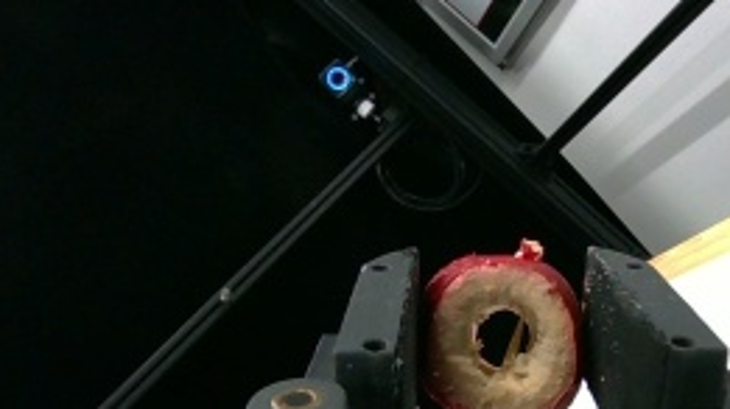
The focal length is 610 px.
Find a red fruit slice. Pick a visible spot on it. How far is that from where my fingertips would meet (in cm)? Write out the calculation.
Where the fingertips would meet: pixel (500, 298), depth ≈ 11.2 cm
Red fruit slice: pixel (471, 385), depth ≈ 8.3 cm
Forward = object depth - fingertip depth = 8.3 - 11.2 = -2.9 cm
Right of the fingertips ≈ -0.6 cm
Down from the fingertips ≈ 1.0 cm
Straight-line distance = √(forward² + right² + down²) = √((-2.9)² + (-0.6)² + 1.0²) = 3.1 cm
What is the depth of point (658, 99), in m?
1.56
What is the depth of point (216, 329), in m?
1.21
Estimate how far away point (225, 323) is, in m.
1.22
